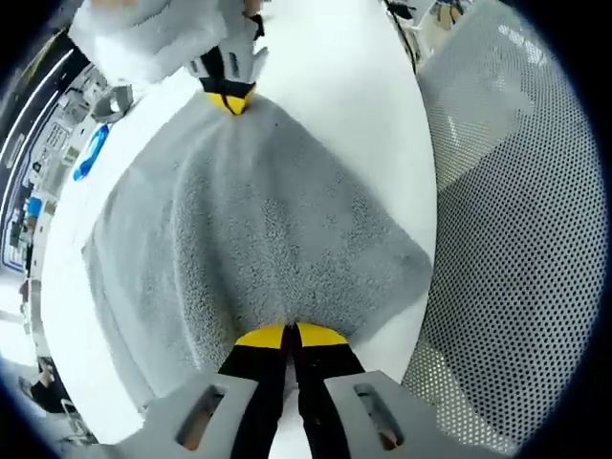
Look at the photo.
what depth is the spot at (x=471, y=200) at
(Unit: mm) Reply in plain English.
Looks like 105 millimetres.

Which would the camera see as farther away: the spot at (x=207, y=275) or the spot at (x=318, y=144)? Reply in plain English.
The spot at (x=318, y=144).

How much farther from the viewer is the spot at (x=251, y=115) than the spot at (x=336, y=317) in mm? Reply in plain English.
About 67 millimetres.

Measure the straight-line distance from the spot at (x=226, y=74) to the spot at (x=207, y=275). (Unit: mm) Reply in plain English.
About 160 millimetres apart.

Distance of the spot at (x=226, y=74) from camera < 70 millimetres? (yes/no)
no

How far into the scene is the spot at (x=163, y=199), counting from the camera in mm? Reply in plain English.
The spot at (x=163, y=199) sits about 170 millimetres away.

